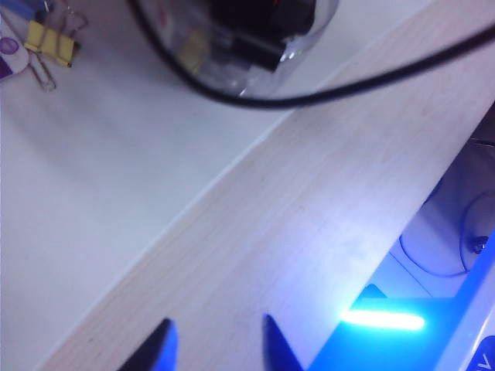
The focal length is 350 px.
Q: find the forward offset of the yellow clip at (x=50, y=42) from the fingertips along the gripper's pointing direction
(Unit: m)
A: 0.152 m
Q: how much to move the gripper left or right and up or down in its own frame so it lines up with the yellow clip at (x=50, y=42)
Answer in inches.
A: left 4.3 in and up 2.1 in
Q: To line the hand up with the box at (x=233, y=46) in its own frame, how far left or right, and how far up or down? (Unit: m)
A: right 0.002 m and up 0.064 m
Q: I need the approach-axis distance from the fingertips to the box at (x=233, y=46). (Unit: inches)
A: 2.1 in
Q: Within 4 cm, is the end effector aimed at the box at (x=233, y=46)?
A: nope
